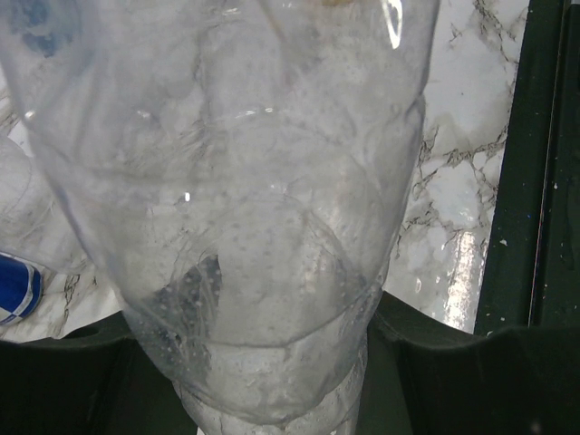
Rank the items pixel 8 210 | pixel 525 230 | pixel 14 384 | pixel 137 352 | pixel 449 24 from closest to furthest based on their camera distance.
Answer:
1. pixel 14 384
2. pixel 137 352
3. pixel 8 210
4. pixel 525 230
5. pixel 449 24

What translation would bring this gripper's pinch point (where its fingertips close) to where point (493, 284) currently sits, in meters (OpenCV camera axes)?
(0.150, 0.026, 0.103)

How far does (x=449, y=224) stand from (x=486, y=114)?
0.111 m

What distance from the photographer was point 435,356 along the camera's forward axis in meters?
0.045

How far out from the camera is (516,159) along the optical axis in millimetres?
287

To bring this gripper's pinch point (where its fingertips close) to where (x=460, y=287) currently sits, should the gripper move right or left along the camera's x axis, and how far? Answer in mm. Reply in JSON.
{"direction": "right", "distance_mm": 126}

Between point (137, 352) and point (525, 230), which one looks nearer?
point (137, 352)

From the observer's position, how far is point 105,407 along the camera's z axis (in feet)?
0.204

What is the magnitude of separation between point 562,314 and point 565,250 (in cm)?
4.6

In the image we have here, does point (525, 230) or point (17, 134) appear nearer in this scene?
point (525, 230)

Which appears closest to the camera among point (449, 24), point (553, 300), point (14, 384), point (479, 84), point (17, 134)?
point (14, 384)

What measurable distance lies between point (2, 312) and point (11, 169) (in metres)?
0.128

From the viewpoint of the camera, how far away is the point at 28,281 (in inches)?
11.01

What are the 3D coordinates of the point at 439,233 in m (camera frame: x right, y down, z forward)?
(0.111, 0.009, 0.268)

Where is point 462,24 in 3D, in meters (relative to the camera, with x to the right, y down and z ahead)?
(0.169, -0.196, 0.348)

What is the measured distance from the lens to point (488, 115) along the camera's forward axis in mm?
302

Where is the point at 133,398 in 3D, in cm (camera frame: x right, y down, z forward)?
(-3.1, 3.5, 6.9)

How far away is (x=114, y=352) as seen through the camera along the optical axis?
62 mm

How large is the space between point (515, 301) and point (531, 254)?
0.039 m

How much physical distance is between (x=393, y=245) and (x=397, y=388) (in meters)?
0.216

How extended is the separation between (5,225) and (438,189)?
298 millimetres

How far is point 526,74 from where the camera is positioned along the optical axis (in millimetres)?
317

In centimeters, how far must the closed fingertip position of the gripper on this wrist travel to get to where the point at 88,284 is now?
21.9

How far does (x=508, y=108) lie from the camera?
30.2cm

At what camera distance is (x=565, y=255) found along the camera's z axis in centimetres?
25.0

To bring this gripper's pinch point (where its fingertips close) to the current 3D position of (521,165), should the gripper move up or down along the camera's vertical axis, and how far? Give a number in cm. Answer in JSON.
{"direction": "up", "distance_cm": 6.4}

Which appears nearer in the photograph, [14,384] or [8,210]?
[14,384]
